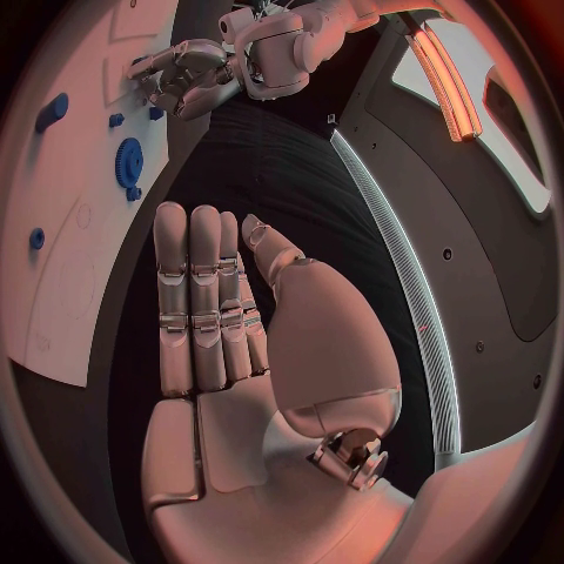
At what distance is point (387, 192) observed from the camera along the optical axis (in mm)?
1362

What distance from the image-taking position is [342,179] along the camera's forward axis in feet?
5.377

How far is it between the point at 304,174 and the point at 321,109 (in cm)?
181.1

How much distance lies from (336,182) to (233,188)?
116.3cm

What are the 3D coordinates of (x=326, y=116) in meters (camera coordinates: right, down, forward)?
(0.832, -2.305, 2.110)

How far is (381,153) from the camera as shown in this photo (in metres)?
1.419

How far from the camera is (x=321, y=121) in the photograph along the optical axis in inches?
84.38

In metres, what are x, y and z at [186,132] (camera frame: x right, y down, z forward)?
(-0.265, -0.345, 0.331)

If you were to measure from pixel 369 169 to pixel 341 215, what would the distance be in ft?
3.266

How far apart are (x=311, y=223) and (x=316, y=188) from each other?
44.4 centimetres

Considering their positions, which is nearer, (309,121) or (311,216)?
(311,216)

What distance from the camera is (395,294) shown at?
1.055 meters

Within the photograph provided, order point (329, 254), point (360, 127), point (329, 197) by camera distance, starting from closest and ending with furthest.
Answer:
1. point (329, 254)
2. point (329, 197)
3. point (360, 127)

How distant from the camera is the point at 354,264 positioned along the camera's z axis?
1.002 metres

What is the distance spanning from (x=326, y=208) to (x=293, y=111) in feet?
6.475

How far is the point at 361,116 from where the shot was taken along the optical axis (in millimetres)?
1704

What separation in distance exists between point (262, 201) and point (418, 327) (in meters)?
1.376

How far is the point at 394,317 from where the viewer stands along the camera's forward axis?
93.3 cm

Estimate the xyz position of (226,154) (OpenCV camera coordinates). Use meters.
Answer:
(-0.408, -0.799, 1.046)

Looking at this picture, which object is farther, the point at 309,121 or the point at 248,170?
the point at 309,121

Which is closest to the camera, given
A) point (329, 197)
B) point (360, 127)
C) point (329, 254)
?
point (329, 254)

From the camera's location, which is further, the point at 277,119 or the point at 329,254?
the point at 277,119

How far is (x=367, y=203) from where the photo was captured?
159.5 cm
